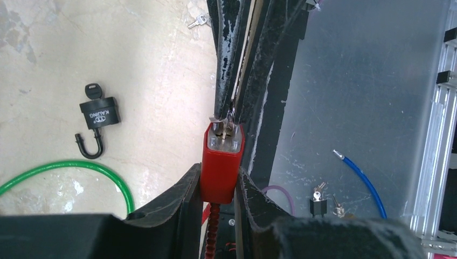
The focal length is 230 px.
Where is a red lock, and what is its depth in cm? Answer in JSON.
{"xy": [222, 148], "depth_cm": 10.9}
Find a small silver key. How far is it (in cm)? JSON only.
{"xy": [200, 20], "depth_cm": 46.7}
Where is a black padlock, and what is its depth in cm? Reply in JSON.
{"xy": [99, 110], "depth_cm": 40.2}
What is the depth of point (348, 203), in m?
0.532
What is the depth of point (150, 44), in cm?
44.6
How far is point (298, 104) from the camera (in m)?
0.506
